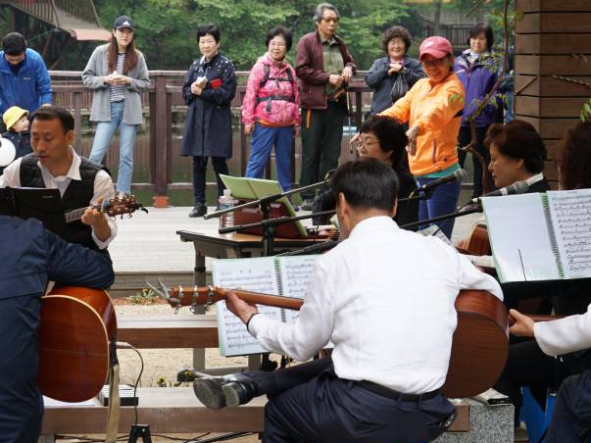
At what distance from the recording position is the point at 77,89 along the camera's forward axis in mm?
14373

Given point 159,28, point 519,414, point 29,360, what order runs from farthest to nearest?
point 159,28, point 519,414, point 29,360

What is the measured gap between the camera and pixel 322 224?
24.9ft

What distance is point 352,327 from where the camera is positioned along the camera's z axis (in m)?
3.62

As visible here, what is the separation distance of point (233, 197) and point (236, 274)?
2.31 metres

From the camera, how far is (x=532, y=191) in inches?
208

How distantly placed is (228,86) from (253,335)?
7.02 metres

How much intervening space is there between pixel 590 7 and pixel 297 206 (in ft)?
18.3

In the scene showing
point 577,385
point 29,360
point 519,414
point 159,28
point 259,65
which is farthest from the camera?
point 159,28

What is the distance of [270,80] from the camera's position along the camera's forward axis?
10.4 m

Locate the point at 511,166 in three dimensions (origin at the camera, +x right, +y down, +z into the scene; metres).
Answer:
(0.95, -0.25, 5.36)

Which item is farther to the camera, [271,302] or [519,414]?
[519,414]

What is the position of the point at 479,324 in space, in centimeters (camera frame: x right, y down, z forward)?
(59, 33, 392)

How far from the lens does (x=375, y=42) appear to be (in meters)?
35.4

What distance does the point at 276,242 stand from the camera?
6.26 metres

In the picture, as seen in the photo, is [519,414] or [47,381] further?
[519,414]

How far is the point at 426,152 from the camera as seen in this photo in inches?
309

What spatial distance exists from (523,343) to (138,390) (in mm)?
1633

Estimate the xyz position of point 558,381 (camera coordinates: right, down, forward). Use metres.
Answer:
(1.09, 0.66, 5.07)

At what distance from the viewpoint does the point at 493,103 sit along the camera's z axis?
366 inches

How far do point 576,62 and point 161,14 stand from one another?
30.4 m

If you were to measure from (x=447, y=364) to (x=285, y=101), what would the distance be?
22.6 feet

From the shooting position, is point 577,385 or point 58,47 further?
point 58,47
